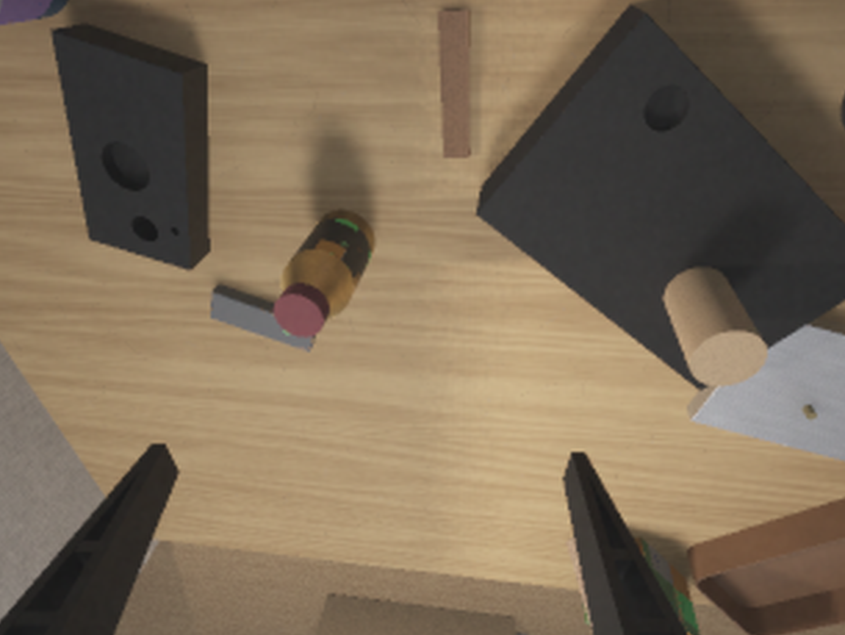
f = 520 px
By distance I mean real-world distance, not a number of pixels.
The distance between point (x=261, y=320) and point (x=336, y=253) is 13.2 centimetres.
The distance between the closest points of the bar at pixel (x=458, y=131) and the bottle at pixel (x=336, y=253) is 7.3 centimetres.
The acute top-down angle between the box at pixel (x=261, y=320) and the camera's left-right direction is 18°.
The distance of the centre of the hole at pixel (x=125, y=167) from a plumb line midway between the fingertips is 22.6 centimetres.
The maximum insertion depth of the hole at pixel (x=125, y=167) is 1.2 centimetres.
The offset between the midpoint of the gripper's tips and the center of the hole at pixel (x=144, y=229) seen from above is 23.9 centimetres.
